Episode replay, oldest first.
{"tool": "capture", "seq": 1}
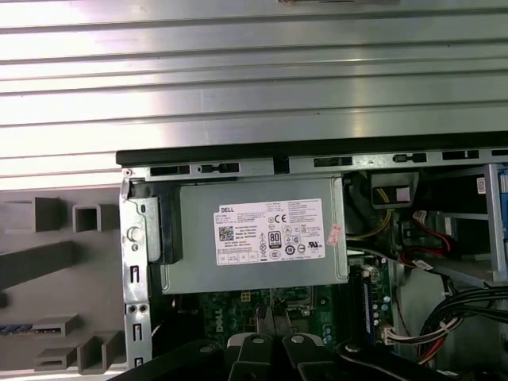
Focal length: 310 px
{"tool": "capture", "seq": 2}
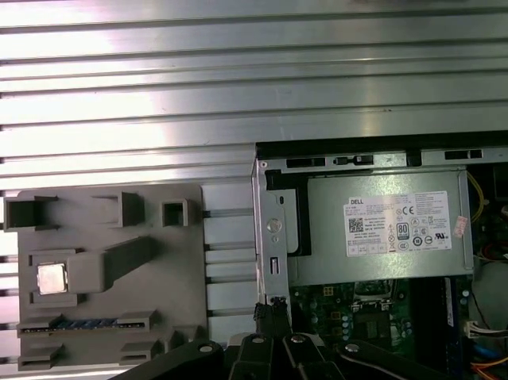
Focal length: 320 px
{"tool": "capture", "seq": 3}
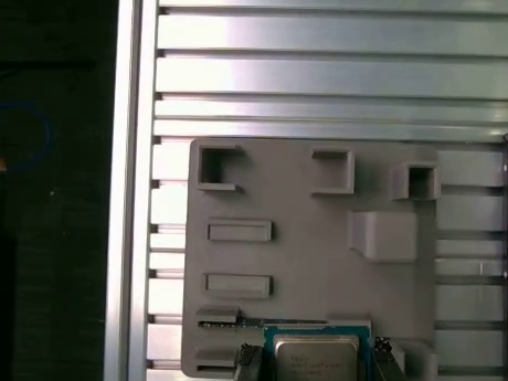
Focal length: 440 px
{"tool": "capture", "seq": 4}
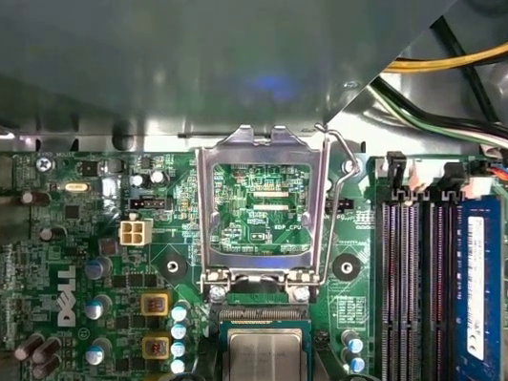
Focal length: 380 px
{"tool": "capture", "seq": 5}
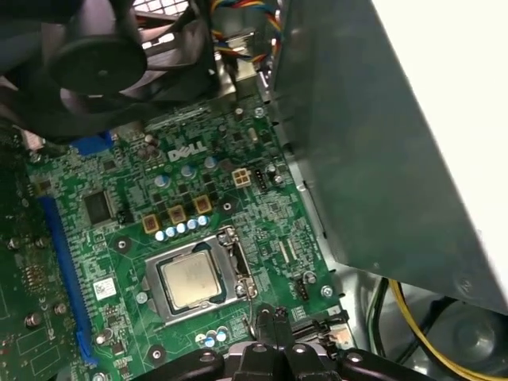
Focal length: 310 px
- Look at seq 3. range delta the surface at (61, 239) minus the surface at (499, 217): 0.914 m
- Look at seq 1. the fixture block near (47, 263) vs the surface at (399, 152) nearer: the surface at (399, 152)
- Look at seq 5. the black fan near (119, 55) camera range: 0.119 m
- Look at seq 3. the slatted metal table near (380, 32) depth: 0.389 m
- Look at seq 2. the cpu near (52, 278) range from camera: 0.353 m
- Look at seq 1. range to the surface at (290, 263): 0.223 m
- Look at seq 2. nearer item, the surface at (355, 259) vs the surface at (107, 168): the surface at (355, 259)
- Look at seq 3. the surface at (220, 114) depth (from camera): 0.399 m
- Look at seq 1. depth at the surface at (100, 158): 0.381 m
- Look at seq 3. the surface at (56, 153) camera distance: 1.303 m
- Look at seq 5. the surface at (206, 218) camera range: 0.207 m
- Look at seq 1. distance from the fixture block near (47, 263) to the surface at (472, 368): 0.504 m
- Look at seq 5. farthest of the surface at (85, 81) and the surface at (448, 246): the surface at (85, 81)
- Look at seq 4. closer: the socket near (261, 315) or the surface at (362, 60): the surface at (362, 60)
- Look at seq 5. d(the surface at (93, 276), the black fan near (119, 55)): 0.150 m
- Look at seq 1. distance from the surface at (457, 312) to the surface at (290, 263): 0.207 m
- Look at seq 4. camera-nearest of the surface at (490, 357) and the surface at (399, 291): the surface at (490, 357)
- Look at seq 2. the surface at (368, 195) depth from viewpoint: 0.226 m
